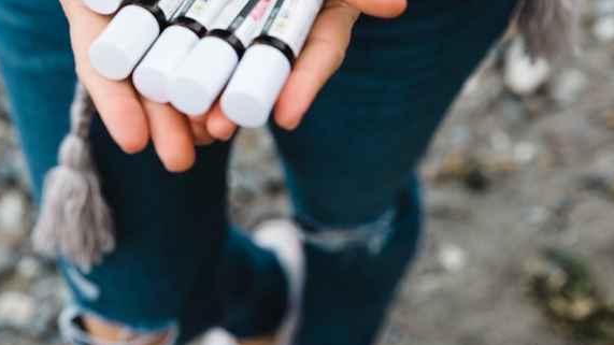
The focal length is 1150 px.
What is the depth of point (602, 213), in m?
1.094
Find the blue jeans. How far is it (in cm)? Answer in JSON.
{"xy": [317, 157], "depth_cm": 71.3}
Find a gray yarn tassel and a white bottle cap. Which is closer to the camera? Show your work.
Gray yarn tassel: pixel (74, 198), depth ≈ 65.4 cm
White bottle cap: pixel (255, 85), depth ≈ 52.9 cm
Depths: 52.9 < 65.4
Answer: white bottle cap
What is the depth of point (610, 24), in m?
1.292
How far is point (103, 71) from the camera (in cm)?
54.1
